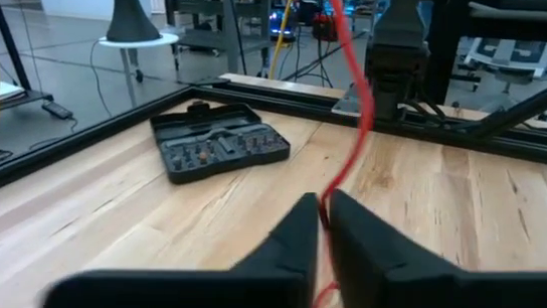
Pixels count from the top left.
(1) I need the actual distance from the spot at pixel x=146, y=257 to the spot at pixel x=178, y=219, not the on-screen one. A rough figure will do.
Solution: My estimate is 5 cm.
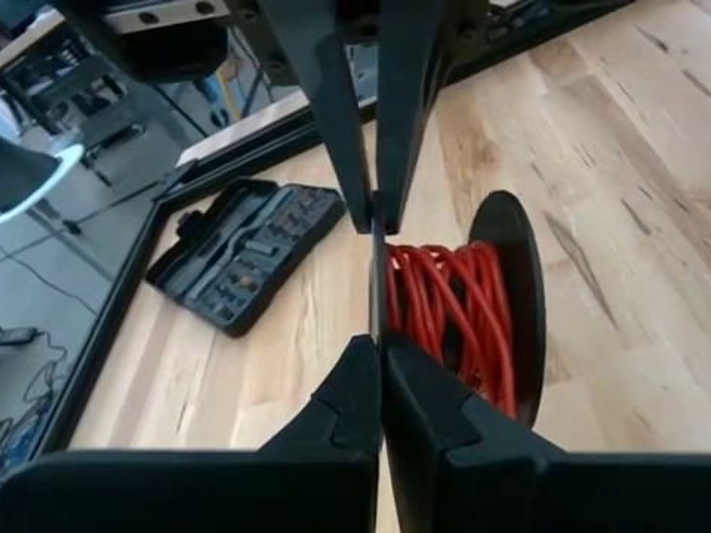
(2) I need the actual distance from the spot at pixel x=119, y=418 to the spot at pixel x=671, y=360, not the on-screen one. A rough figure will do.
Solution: My estimate is 40 cm.
